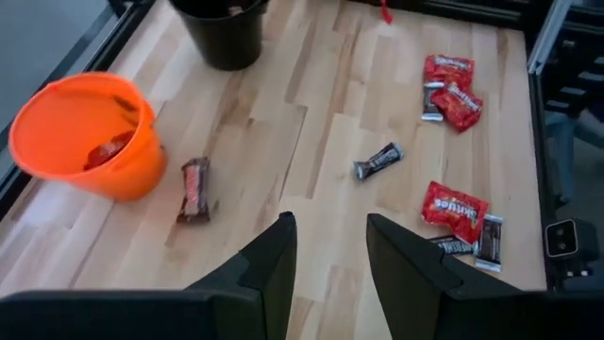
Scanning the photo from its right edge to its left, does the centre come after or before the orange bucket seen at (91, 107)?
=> before
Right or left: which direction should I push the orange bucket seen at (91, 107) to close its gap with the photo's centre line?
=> right
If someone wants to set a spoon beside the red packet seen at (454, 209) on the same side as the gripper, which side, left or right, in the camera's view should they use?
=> left
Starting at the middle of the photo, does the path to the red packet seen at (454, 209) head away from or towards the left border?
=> away from
